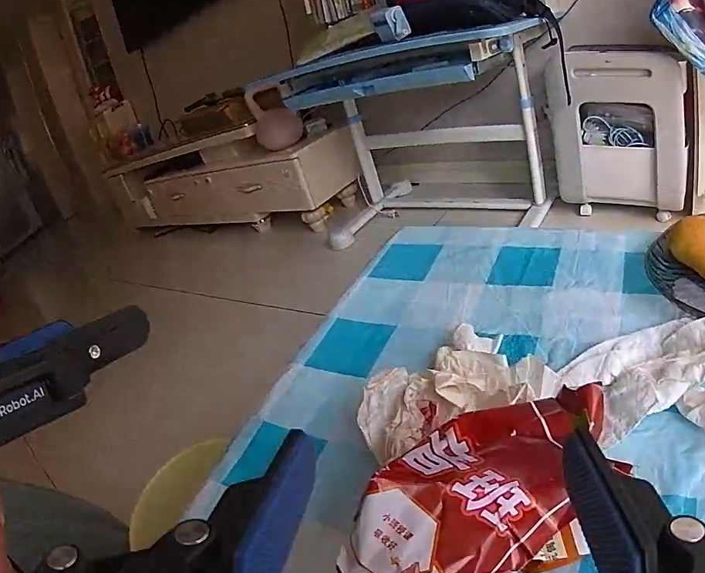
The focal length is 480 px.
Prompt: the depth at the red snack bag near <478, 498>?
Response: 177 millimetres

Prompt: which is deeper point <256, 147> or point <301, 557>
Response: point <256, 147>

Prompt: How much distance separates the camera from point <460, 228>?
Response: 454 millimetres

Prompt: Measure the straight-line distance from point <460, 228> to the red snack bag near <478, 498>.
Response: 318 millimetres

